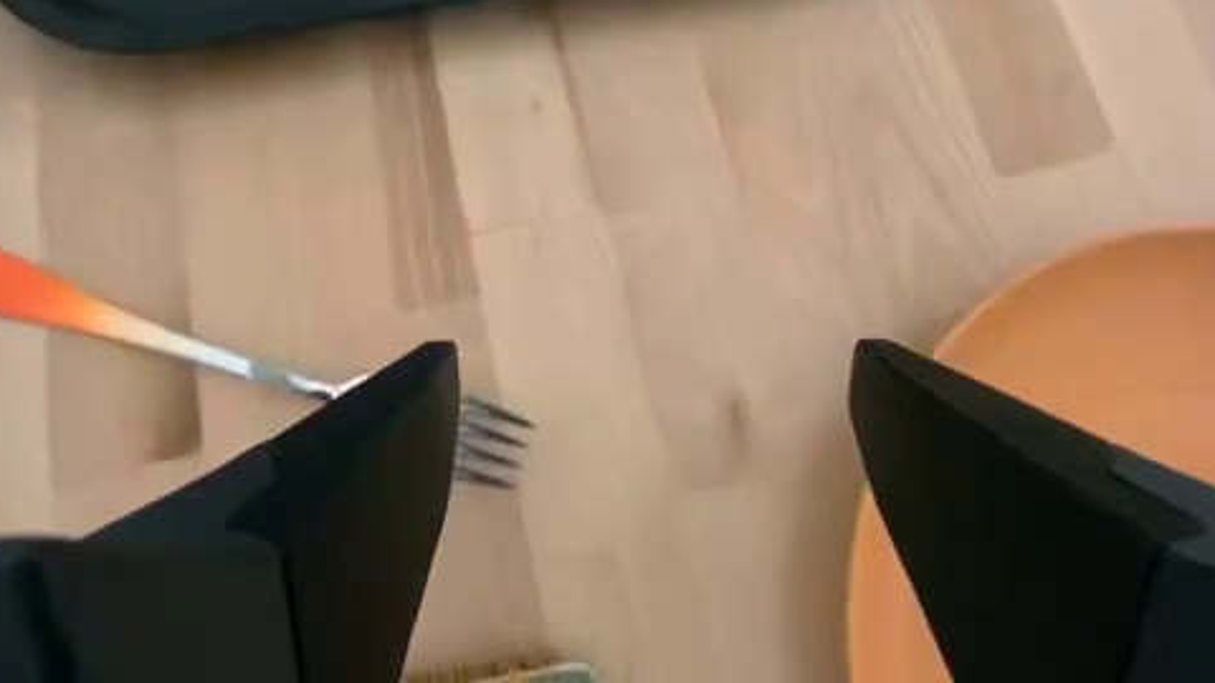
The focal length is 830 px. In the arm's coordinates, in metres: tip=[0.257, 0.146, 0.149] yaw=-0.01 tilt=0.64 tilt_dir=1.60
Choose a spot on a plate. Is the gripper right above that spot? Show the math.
Plate: pixel (1178, 403)
Going straight down, the gripper lands at: (621, 430)
Gap right in the image ≈ 0.181 m
Gap up in the image ≈ 0.009 m
Image right, in the arm's axes = (cos(yaw), sin(yaw)) = (cos(-0.01), sin(-0.01)) = (1.000, -0.010)
Image up, in the arm's axes = (-sin(yaw), cos(yaw)) = (0.010, 1.000)
Move = gap right * image right + gap up * image up = 0.181 * (1.000, -0.010) + 0.009 * (0.010, 1.000) = (0.181, 0.007) m
New position = tip + move = (0.257, 0.146) + (0.181, 0.007) = (0.438, 0.153) m
Length of the move = sqrt(0.181^2 + 0.007^2) = 0.181 m
Lined up (within 0.02 m)? 0.181 >= 0.02, so no
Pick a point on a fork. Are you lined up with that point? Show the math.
Fork: pixel (216, 352)
Going straight down, the gripper lands at: (621, 430)
Gap right in the image ≈ -0.130 m
Gap up in the image ≈ 0.024 m
Image right, in the arm's axes = (cos(yaw), sin(yaw)) = (cos(-0.01), sin(-0.01)) = (1.000, -0.010)
Image up, in the arm's axes = (-sin(yaw), cos(yaw)) = (0.010, 1.000)
Move = gap right * image right + gap up * image up = -0.130 * (1.000, -0.010) + 0.024 * (0.010, 1.000) = (-0.130, 0.025) m
New position = tip + move = (0.257, 0.146) + (-0.130, 0.025) = (0.127, 0.171) m
Length of the move = sqrt((-0.130)^2 + 0.025^2) = 0.132 m
Lined up (within 0.02 m)? 0.132 >= 0.02, so no
